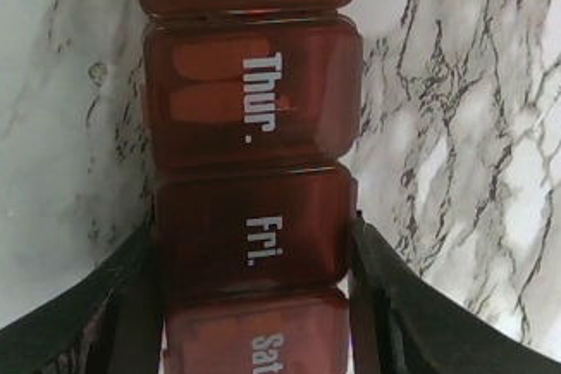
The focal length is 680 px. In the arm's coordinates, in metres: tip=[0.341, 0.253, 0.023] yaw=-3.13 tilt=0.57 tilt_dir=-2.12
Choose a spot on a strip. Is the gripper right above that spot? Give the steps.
Strip: pixel (252, 99)
Going straight down, the gripper lands at: (257, 241)
Error right in the picture ≈ -0.005 m
Error up in the picture ≈ 0.037 m
Picture right, in the arm's axes = (cos(yaw), sin(yaw)) = (cos(-3.13), sin(-3.13)) = (-1.000, -0.012)
Picture up, in the arm's axes = (-sin(yaw), cos(yaw)) = (0.012, -1.000)
Move = error right × picture right + error up × picture up = -0.005 × (-1.000, -0.012) + 0.037 × (0.012, -1.000) = (0.005, -0.037) m
Goal = tip + move = (0.341, 0.253) + (0.005, -0.037) = (0.346, 0.216) m
Length of the move = √(0.005² + (-0.037)²) = 0.037 m
Lined up (within 0.02 m)? 0.037 ≥ 0.02, so no
